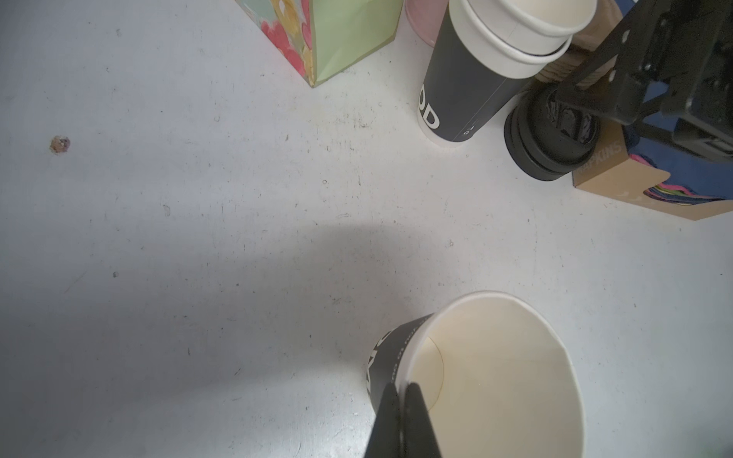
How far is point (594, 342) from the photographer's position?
231 millimetres

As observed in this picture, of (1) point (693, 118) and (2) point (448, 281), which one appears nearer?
(1) point (693, 118)

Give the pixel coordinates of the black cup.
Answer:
(497, 378)

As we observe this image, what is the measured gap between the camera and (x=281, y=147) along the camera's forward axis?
0.768ft

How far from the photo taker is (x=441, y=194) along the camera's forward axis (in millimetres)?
248

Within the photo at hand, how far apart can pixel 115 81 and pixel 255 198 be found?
129 millimetres

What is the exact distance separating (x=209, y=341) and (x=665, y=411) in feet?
1.429

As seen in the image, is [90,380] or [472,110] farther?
[472,110]

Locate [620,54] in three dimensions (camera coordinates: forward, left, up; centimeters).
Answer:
(16.4, -17.1, 11.1)

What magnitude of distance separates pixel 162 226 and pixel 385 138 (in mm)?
191

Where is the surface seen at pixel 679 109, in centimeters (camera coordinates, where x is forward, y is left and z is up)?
(13.0, -17.4, 6.4)

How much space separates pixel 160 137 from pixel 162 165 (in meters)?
0.022

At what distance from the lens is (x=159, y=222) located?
0.201 meters

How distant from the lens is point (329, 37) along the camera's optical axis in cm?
22.0

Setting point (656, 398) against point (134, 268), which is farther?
point (656, 398)

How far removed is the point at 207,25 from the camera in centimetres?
25.6

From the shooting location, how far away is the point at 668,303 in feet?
0.857

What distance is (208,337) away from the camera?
0.604 feet
